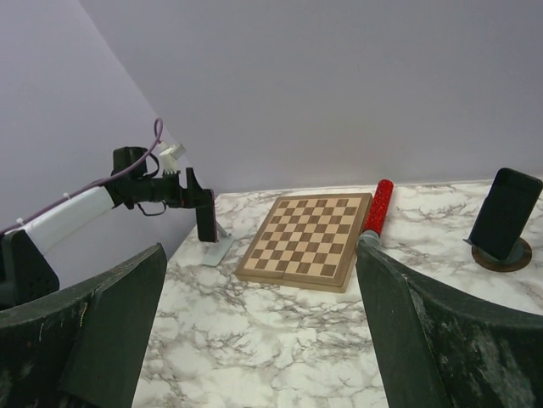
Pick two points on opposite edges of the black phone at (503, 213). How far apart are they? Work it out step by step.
Real span ~ 14.4 cm
Opposite edges: (485, 251), (523, 174)
Span in pixels = sqrt((523 - 485)**2 + (251 - 174)**2) = 86 px
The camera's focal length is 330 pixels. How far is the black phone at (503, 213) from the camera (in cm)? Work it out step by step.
Distance = focal length * real span / span in pixels = 330 * 14.4 / 86 = 55.3 cm
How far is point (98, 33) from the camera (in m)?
0.925
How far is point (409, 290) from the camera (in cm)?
9.0
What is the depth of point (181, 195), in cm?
81.2
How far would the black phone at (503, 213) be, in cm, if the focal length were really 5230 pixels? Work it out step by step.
Distance = focal length * real span / span in pixels = 5230 * 14.4 / 86 = 875.7 cm
